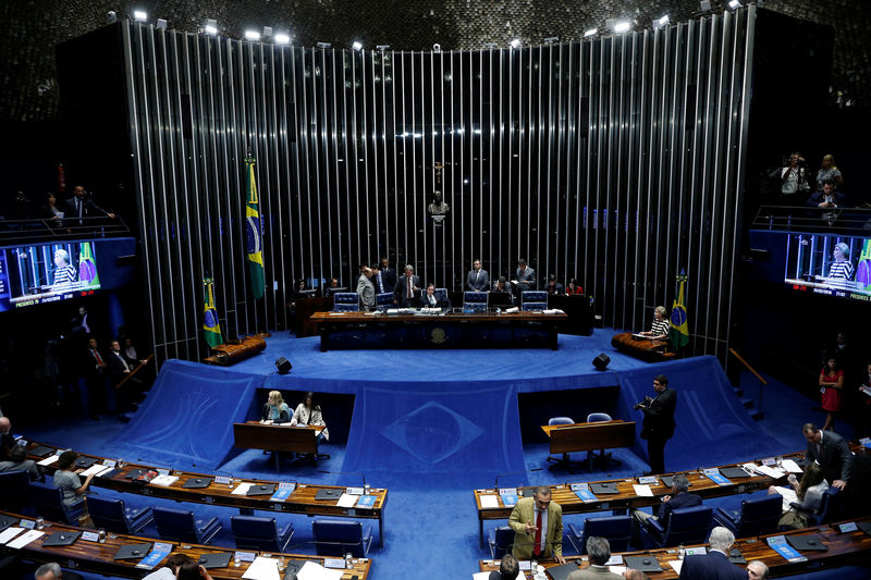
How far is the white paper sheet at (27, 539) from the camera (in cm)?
573.8
